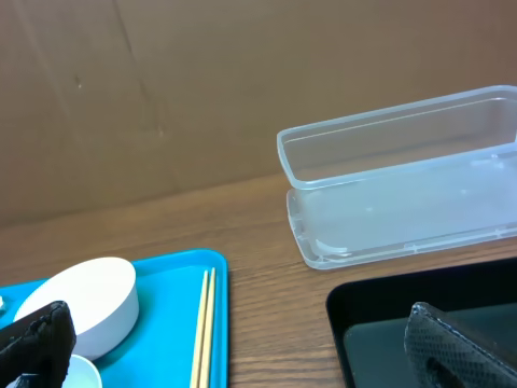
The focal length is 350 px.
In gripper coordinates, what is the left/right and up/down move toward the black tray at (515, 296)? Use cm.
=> 23.0 cm to the right, 12.7 cm down.
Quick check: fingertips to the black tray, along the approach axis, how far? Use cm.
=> 15.6 cm.
